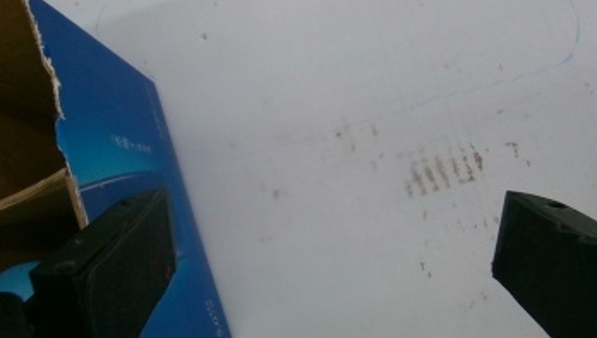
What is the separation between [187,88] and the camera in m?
0.336

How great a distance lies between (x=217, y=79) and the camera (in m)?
0.335

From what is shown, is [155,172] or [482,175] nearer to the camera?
[155,172]

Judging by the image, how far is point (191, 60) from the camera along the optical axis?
0.337 metres

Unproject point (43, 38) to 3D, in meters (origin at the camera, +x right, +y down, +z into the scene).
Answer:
(-0.123, -0.063, 0.180)

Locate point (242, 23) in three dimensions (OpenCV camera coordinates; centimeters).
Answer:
(-5.0, -13.1, 33.7)

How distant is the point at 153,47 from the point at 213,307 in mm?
236

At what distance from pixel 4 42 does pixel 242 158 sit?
180 millimetres

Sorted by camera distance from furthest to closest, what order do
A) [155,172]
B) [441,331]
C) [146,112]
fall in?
[441,331] > [146,112] > [155,172]

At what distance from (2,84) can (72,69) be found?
0.097 m

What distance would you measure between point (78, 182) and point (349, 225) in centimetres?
21.9

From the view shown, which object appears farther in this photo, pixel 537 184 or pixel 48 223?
pixel 537 184

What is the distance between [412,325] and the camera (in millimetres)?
323

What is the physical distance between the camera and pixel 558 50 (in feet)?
1.081

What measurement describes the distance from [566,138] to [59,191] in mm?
385

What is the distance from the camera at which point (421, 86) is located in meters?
0.331

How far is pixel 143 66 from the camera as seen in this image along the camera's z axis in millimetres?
337

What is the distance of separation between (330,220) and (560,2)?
0.913 feet

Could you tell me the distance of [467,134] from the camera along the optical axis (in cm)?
32.8

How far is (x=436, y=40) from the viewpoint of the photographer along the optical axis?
0.332 meters

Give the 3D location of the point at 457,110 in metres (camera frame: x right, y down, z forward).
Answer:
(0.139, -0.051, 0.329)

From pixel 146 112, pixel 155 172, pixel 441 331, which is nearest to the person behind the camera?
pixel 155 172

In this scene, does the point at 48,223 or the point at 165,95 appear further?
the point at 165,95
